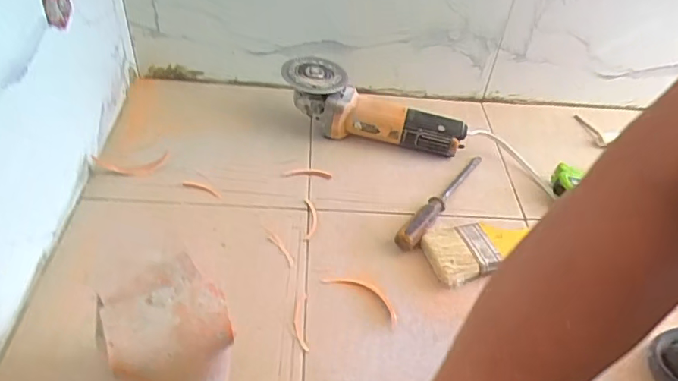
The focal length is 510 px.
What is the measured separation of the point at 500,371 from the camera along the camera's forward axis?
0.979 feet

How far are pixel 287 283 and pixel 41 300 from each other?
25.7cm

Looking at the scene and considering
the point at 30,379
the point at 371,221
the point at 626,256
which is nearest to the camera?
the point at 626,256

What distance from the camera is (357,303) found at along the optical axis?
0.58 m

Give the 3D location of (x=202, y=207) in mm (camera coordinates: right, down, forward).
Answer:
(-174, 22, 653)

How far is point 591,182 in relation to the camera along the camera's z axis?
0.884 feet

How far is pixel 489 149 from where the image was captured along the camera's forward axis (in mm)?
775

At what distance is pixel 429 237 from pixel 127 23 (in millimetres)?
548

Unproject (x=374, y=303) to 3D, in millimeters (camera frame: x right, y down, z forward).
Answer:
(40, 128, 583)

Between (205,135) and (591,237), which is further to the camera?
(205,135)

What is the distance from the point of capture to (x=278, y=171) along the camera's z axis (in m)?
0.70

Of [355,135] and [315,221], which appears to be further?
[355,135]

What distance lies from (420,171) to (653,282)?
0.50 metres

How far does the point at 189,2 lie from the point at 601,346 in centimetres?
68.7

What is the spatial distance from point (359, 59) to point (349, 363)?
0.48 metres

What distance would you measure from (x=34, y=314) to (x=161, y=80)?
416 millimetres

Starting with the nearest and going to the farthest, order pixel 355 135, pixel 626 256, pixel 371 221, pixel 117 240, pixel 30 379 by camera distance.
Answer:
1. pixel 626 256
2. pixel 30 379
3. pixel 117 240
4. pixel 371 221
5. pixel 355 135

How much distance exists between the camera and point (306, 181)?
700 mm

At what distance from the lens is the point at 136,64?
81.3 cm

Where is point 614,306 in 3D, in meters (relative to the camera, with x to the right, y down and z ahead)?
(0.144, 0.061, 0.268)

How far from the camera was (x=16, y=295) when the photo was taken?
51.5cm

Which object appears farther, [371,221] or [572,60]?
[572,60]

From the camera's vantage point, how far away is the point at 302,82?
72.0 cm
